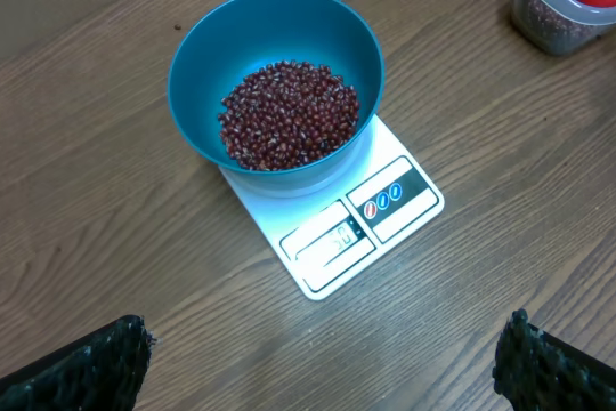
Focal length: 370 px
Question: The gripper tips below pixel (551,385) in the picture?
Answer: no

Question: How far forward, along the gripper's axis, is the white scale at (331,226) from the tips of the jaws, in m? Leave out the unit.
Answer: 0.218

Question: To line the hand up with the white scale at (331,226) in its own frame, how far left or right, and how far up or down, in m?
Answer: right: 0.003, then down: 0.089

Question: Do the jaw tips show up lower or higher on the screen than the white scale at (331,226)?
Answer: lower

